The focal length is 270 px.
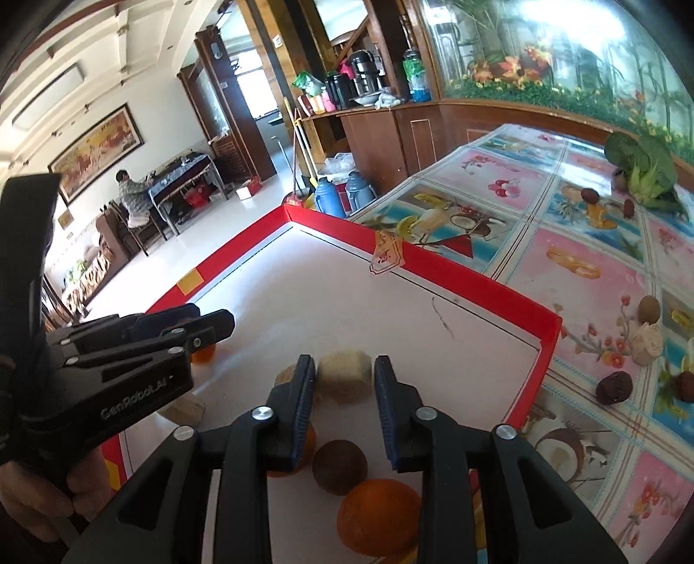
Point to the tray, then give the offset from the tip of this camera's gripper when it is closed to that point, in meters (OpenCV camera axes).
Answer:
(469, 273), offset (0.070, -0.048, 0.012)

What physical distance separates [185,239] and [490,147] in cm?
310.1

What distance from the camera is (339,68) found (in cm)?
137.5

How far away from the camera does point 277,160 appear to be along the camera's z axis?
11.546ft

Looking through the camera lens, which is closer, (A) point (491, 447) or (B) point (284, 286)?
(A) point (491, 447)

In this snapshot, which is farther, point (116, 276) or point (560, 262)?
point (116, 276)

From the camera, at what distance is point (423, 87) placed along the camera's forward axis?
39.48 inches

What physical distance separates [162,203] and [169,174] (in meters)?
0.40

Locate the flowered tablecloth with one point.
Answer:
(577, 243)

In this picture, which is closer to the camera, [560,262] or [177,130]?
[560,262]

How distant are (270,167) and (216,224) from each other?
1.19 m

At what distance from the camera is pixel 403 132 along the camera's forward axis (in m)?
1.19

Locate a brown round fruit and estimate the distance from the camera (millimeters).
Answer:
(340, 467), 89 millimeters

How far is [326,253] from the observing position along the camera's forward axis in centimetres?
22.6

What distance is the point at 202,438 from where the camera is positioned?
2.60 inches

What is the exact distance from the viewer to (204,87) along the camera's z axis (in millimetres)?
2767

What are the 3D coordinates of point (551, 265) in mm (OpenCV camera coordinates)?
(165, -22, 165)

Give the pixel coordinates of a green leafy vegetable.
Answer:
(646, 169)

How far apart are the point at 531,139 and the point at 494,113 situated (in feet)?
2.59

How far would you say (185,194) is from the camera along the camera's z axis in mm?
3220

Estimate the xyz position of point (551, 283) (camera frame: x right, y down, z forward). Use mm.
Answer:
(153, -7, 155)
